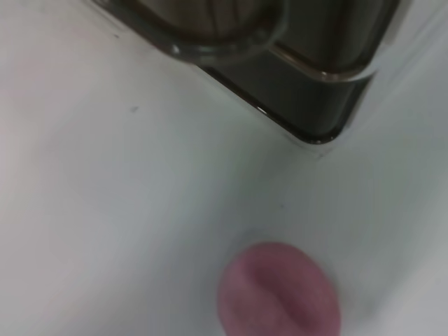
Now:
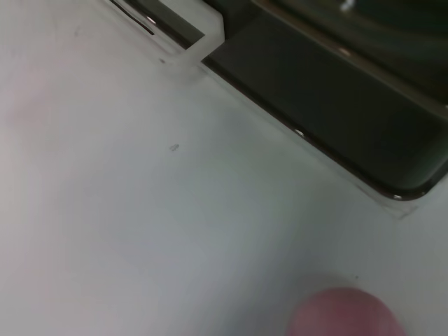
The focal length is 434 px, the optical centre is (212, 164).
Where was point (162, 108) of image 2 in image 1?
[121, 76]
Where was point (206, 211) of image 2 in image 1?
[164, 161]
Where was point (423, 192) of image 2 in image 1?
[332, 137]
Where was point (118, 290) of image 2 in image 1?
[94, 229]
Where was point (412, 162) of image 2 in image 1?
[318, 113]
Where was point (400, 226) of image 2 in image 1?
[319, 165]
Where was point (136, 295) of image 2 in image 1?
[109, 232]
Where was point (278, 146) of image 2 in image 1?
[222, 105]
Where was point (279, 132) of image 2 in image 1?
[223, 93]
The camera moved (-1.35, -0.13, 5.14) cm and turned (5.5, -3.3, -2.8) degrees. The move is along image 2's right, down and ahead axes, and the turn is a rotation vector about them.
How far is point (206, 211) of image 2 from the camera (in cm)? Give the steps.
Match in image 1: (164, 161)
Lens distortion: small
With the camera's turn undone = (164, 161) rotated by (-5.5, 3.3, 2.8) degrees = (188, 201)
Shift in x = 188 − 206 = -18 px
Pixels from centre = 188 − 212 = -24 px
Depth = (focal length × move right − pixels from centre × move ahead) ÷ shift = (434 × (-1.35) − (-24) × 5.14) ÷ (-18) = (-585.9 − (-123.36)) ÷ (-18) = -462.54 ÷ (-18) = 25.7 cm
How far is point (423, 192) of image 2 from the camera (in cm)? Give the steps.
Match in image 1: (332, 137)
Lens distortion: small
With the camera's turn undone = (332, 137) rotated by (-5.5, 3.3, 2.8) degrees = (359, 185)
Shift in x = 359 − 423 = -64 px
Pixels from centre = 359 − 212 = 147 px
Depth = (focal length × move right − pixels from centre × move ahead) ÷ shift = (434 × (-1.35) − 147 × 5.14) ÷ (-64) = (-585.9 − 755.58) ÷ (-64) = -1341.48 ÷ (-64) = 21.0 cm
